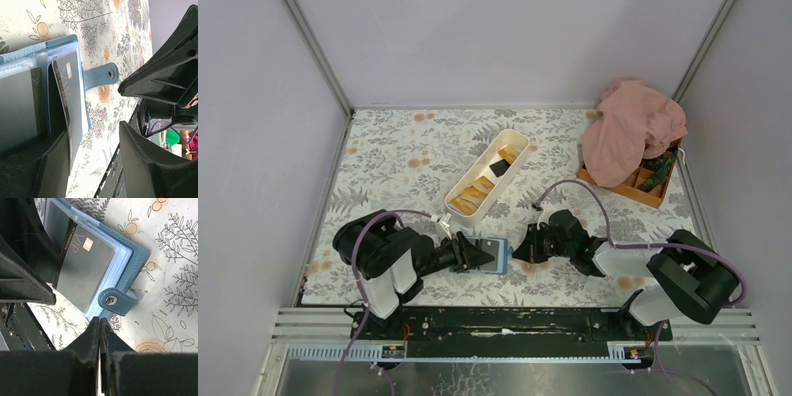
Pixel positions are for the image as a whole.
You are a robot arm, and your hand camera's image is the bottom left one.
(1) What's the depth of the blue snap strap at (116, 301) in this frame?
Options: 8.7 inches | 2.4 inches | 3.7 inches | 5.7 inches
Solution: 5.7 inches
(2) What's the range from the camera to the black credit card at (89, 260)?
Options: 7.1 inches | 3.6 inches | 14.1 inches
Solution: 7.1 inches
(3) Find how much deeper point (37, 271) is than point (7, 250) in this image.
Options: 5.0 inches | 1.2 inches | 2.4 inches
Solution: 2.4 inches
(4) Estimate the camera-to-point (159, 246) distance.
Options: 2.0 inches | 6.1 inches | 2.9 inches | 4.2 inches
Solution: 6.1 inches
